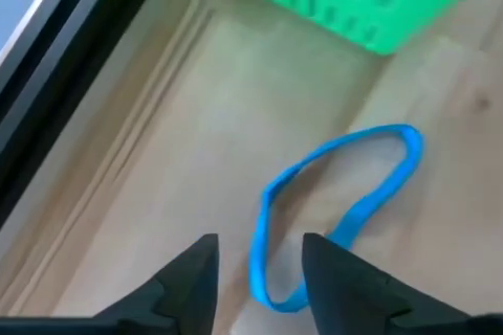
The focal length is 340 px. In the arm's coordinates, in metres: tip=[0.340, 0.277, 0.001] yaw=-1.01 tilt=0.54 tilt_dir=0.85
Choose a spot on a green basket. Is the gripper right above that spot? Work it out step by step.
Green basket: pixel (376, 22)
Going straight down, the gripper lands at: (266, 250)
Offset right in the image ≈ 0.035 m
Offset up in the image ≈ 0.065 m
Image right, in the arm's axes = (cos(yaw), sin(yaw)) = (cos(-1.01), sin(-1.01)) = (0.532, -0.847)
Image up, in the arm's axes = (-sin(yaw), cos(yaw)) = (0.847, 0.532)
Move = offset right × image right + offset up × image up = 0.035 × (0.532, -0.847) + 0.065 × (0.847, 0.532) = (0.074, 0.005) m
Target = tip + move = (0.340, 0.277) + (0.074, 0.005) = (0.414, 0.282) m
Length of the move = √(0.074² + 0.005²) = 0.074 m
Lined up (within 0.02 m)? 0.074 ≥ 0.02, so no
